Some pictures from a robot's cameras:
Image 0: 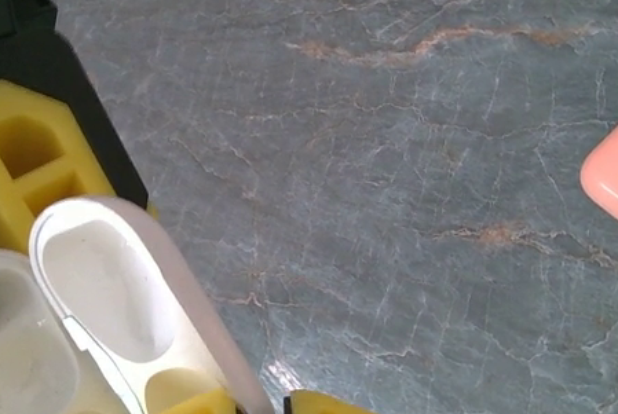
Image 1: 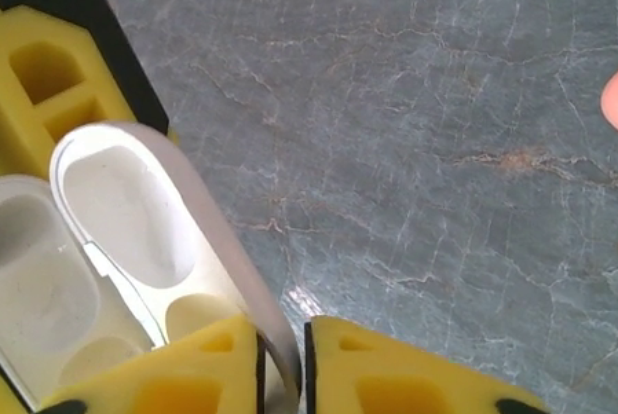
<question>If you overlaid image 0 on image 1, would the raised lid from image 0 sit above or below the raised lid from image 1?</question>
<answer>below</answer>
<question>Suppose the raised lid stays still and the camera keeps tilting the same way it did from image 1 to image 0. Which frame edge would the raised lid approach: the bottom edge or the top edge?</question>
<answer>the bottom edge</answer>
